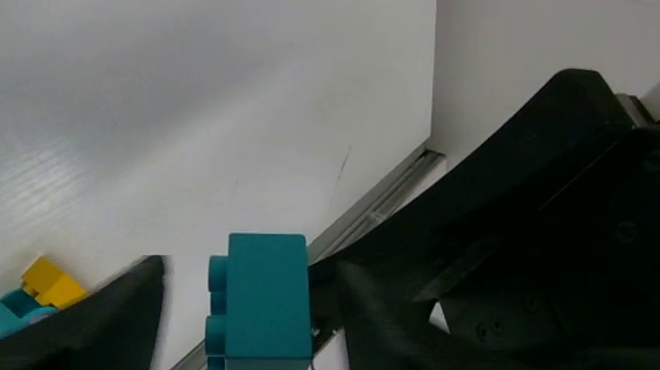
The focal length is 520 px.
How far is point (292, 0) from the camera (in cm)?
46.2
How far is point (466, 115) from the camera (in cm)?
77.7
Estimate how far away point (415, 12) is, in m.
0.64
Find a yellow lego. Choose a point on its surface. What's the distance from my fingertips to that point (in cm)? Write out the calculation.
Where the fingertips would meet: pixel (248, 270), depth ≈ 14.9 cm
Yellow lego: pixel (48, 283), depth ≈ 32.8 cm
Ahead = object depth - fingertip depth = 32.8 - 14.9 = 17.9 cm
Right of the fingertips ≈ -13.5 cm
Down from the fingertips ≈ 2.9 cm
Distance = √(ahead² + right² + down²) = √(17.9² + (-13.5)² + 2.9²) = 22.6 cm
